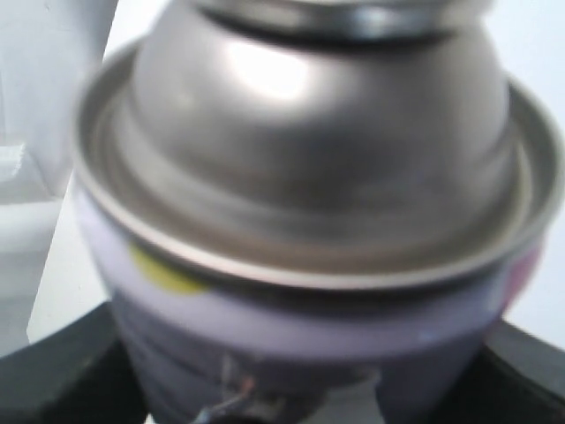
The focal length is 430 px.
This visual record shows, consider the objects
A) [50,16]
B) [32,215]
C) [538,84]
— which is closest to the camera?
[538,84]

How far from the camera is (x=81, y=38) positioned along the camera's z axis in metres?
0.567

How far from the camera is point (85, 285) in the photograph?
0.534m

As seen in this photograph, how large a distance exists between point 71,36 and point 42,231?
0.295 meters

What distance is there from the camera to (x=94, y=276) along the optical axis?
51.5 centimetres

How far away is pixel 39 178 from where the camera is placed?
26.60 inches

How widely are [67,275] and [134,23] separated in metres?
0.334

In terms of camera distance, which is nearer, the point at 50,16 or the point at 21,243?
the point at 50,16

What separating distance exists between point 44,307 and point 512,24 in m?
0.667

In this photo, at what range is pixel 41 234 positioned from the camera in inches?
26.29

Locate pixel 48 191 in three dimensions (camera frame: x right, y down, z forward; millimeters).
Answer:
(-370, -2, 696)

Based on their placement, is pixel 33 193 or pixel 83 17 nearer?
pixel 83 17

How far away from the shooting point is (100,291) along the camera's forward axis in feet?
1.659

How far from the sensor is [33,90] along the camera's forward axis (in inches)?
23.01

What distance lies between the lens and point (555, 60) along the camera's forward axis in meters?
0.189

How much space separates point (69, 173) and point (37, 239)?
11.1 cm

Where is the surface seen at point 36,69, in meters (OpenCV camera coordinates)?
(-0.316, -0.159, 0.568)

